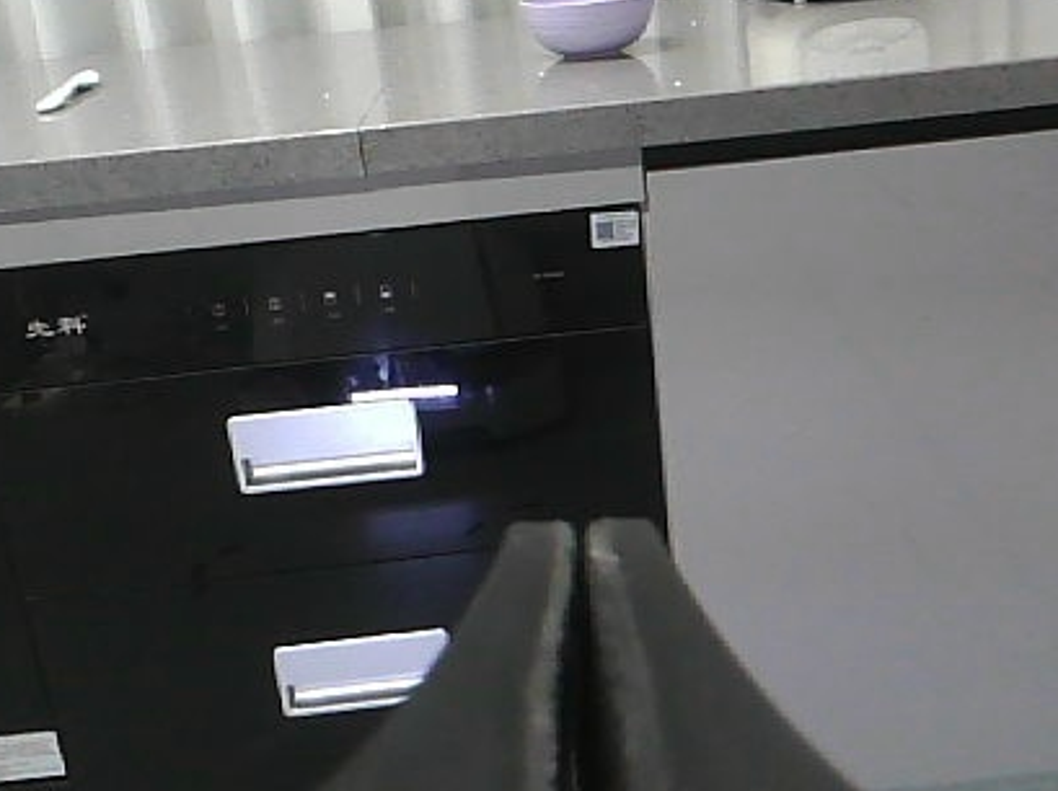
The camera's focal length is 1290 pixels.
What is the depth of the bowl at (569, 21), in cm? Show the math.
True size ≈ 11.7 cm
Endpoints: (526, 21), (647, 21)
Size in the image = 647 − 526 = 121 px
Depth = focal length × true size / size in the image = 1290 × 11.7 / 121 = 124.7 cm
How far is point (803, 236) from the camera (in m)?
1.097
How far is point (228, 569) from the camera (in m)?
1.192
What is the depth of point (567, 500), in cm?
118.3
